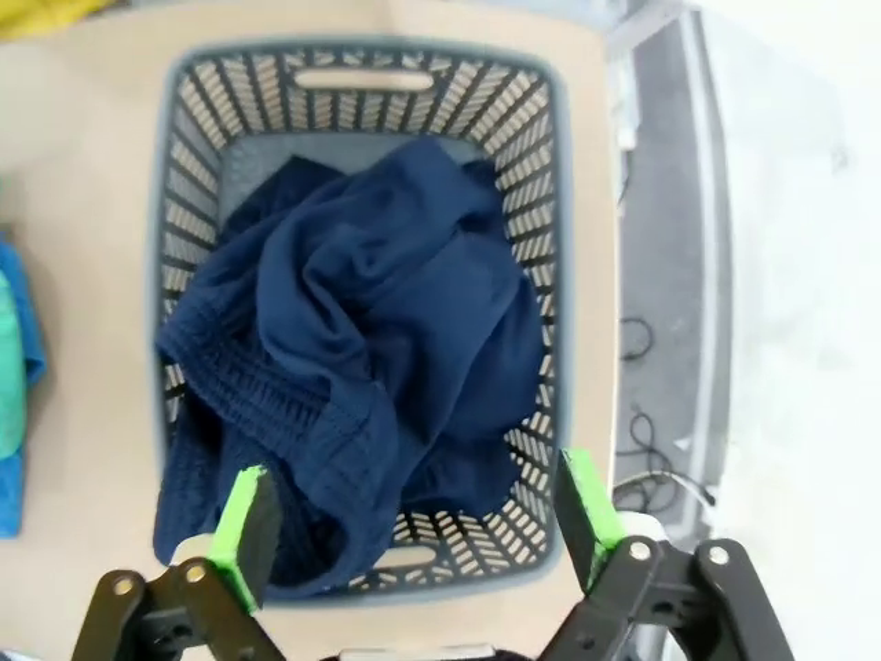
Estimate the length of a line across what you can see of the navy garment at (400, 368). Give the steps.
Physical size ≈ 18.5 cm
Edge pixels: (180, 365), (537, 370)
Apparent size = √((537 − 180)² + (370 − 365)²) = 357 px
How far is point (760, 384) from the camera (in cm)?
128.7
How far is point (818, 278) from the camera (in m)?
1.064
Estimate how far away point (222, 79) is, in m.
0.242
